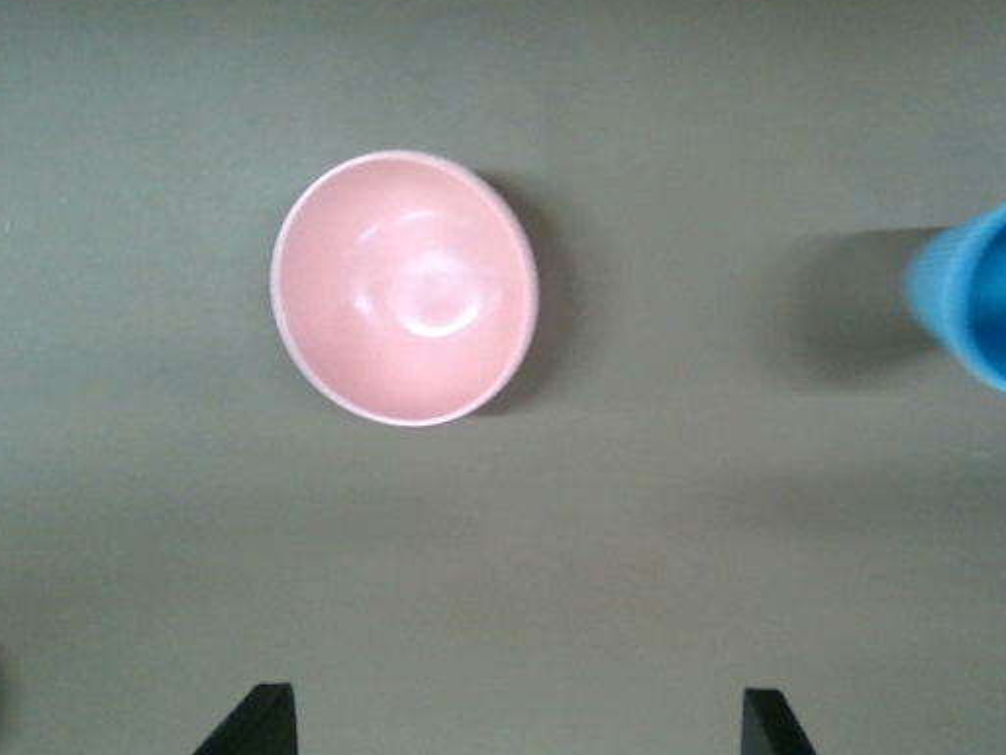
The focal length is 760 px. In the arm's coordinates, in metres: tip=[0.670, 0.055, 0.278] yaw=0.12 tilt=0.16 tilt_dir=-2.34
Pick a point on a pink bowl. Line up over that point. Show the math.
Pink bowl: at (404, 279)
Spot straight below the gripper: (616, 425)
Gap right in the image ≈ -0.116 m
Gap up in the image ≈ 0.084 m
Image right, in the arm's axes = (cos(yaw), sin(yaw)) = (cos(0.12), sin(0.12)) = (0.993, 0.120)
Image up, in the arm's axes = (-sin(yaw), cos(yaw)) = (-0.120, 0.993)
Move = gap right × image right + gap up × image up = -0.116 × (0.993, 0.120) + 0.084 × (-0.120, 0.993) = (-0.125, 0.069) m
Target = tip + move = (0.670, 0.055) + (-0.125, 0.069) = (0.545, 0.124) m
Length of the move = √((-0.125)² + 0.069²) = 0.143 m
Lined up before the move (within 0.02 m)? 0.143 ≥ 0.02, so no
